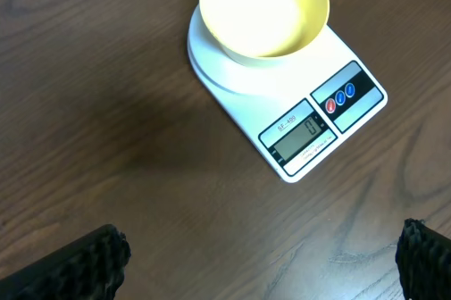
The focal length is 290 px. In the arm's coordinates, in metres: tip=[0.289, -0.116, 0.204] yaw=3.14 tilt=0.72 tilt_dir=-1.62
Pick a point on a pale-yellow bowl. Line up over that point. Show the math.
Pale-yellow bowl: at (264, 13)
Spot straight below the gripper: (254, 225)
Error right in the image ≈ 0.007 m
Error up in the image ≈ 0.217 m
Image right, in the arm's axes = (cos(yaw), sin(yaw)) = (cos(3.14), sin(3.14)) = (-1.000, 0.002)
Image up, in the arm's axes = (-sin(yaw), cos(yaw)) = (-0.002, -1.000)
Move = error right × image right + error up × image up = 0.007 × (-1.000, 0.002) + 0.217 × (-0.002, -1.000) = (-0.007, -0.217) m
Target = tip + move = (0.289, -0.116) + (-0.007, -0.217) = (0.282, -0.333) m
Length of the move = √((-0.007)² + (-0.217)²) = 0.217 m
Lined up before the move (within 0.02 m)? 0.217 ≥ 0.02, so no
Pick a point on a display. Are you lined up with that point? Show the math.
Display: at (306, 131)
Spot straight below the gripper: (254, 225)
Error right in the image ≈ 0.053 m
Error up in the image ≈ 0.095 m
Image right, in the arm's axes = (cos(yaw), sin(yaw)) = (cos(3.14), sin(3.14)) = (-1.000, 0.002)
Image up, in the arm's axes = (-sin(yaw), cos(yaw)) = (-0.002, -1.000)
Move = error right × image right + error up × image up = 0.053 × (-1.000, 0.002) + 0.095 × (-0.002, -1.000) = (-0.053, -0.095) m
Target = tip + move = (0.289, -0.116) + (-0.053, -0.095) = (0.236, -0.211) m
Length of the move = √((-0.053)² + (-0.095)²) = 0.109 m
Lined up (within 0.02 m)? 0.109 ≥ 0.02, so no
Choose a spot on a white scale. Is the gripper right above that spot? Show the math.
White scale: at (298, 103)
Spot straight below the gripper: (254, 225)
Error right in the image ≈ 0.044 m
Error up in the image ≈ 0.125 m
Image right, in the arm's axes = (cos(yaw), sin(yaw)) = (cos(3.14), sin(3.14)) = (-1.000, 0.002)
Image up, in the arm's axes = (-sin(yaw), cos(yaw)) = (-0.002, -1.000)
Move = error right × image right + error up × image up = 0.044 × (-1.000, 0.002) + 0.125 × (-0.002, -1.000) = (-0.044, -0.125) m
Target = tip + move = (0.289, -0.116) + (-0.044, -0.125) = (0.245, -0.241) m
Length of the move = √((-0.044)² + (-0.125)²) = 0.133 m
Lined up (within 0.02 m)? 0.133 ≥ 0.02, so no
